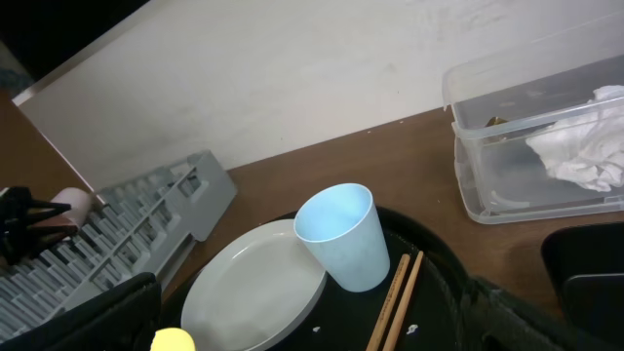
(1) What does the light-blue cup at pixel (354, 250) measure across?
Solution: 0.066 m
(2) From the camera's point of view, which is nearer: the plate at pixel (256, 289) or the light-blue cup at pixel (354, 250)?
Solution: the light-blue cup
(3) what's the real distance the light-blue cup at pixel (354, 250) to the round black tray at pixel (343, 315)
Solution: 0.072 m
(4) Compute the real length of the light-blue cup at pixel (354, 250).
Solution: 0.101 m
